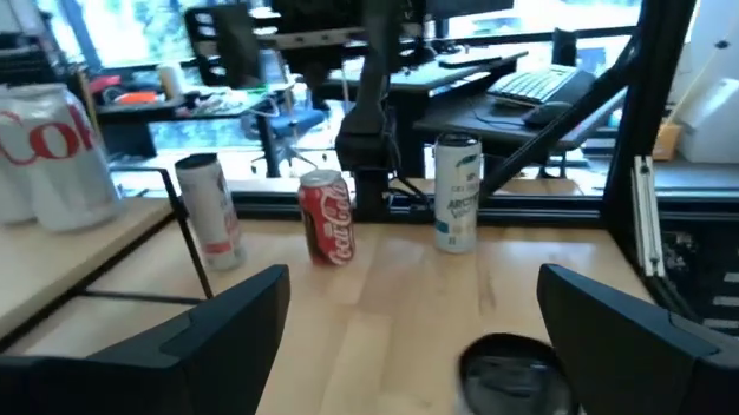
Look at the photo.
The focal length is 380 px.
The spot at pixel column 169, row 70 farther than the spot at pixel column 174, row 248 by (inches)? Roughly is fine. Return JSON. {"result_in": 57}
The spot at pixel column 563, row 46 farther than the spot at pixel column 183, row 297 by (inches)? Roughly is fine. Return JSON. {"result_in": 62}
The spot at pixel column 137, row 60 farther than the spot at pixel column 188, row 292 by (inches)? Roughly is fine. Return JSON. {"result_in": 109}
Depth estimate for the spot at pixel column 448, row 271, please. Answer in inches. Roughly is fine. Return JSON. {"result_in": 19}
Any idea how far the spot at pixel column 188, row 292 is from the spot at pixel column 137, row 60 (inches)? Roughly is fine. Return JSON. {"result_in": 140}
